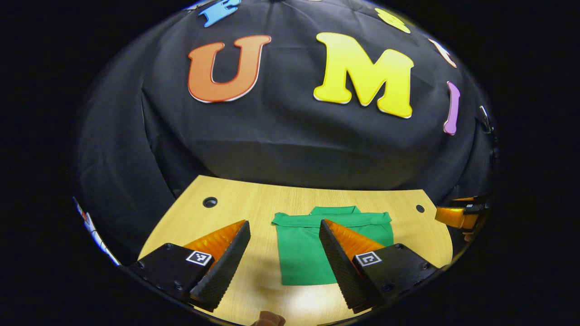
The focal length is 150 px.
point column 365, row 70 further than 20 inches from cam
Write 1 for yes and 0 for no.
0
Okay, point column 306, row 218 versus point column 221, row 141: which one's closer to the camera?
Between point column 221, row 141 and point column 306, row 218, the nearer to the camera turns out to be point column 306, row 218.
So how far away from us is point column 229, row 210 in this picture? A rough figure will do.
The image puts point column 229, row 210 at a depth of 16 inches.
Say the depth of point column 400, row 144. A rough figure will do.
Point column 400, row 144 sits 15 inches from the camera.
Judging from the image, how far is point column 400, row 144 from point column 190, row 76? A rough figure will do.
In the real scene, point column 400, row 144 and point column 190, row 76 are separated by 31 inches, point to point.
